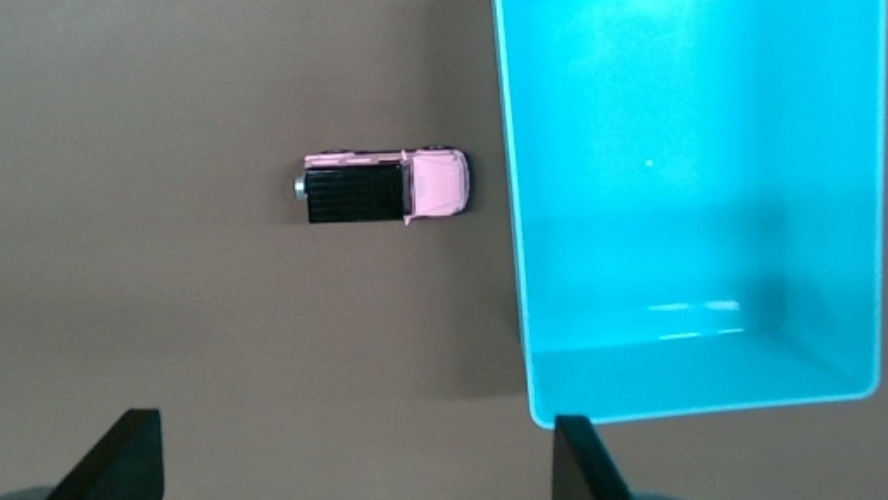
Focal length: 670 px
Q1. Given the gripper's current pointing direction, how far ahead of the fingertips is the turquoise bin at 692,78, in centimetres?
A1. 36.3 centimetres

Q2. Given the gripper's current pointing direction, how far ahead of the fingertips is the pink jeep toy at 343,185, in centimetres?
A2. 33.6 centimetres

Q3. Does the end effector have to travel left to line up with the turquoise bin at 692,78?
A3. no

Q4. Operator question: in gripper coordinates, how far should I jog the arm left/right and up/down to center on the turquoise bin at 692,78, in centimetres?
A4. right by 23.5 centimetres, up by 10.0 centimetres

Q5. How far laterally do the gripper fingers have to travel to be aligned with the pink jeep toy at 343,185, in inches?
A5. left by 1.3 inches

